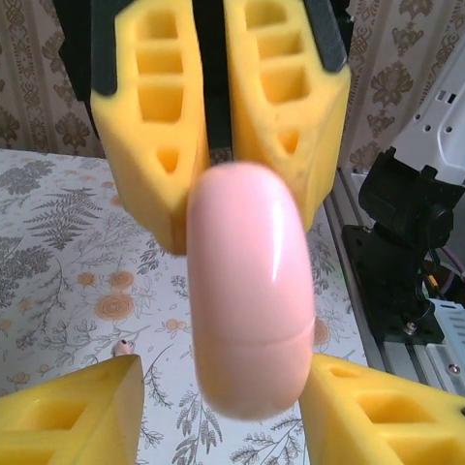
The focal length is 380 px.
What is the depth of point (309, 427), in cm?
7.9
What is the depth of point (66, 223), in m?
0.509
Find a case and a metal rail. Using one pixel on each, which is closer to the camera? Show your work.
Case: pixel (250, 292), depth ≈ 6.3 cm
Metal rail: pixel (425, 361), depth ≈ 36.3 cm
Comparison: 6.3 < 36.3
Closer: case
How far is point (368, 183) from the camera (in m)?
0.394
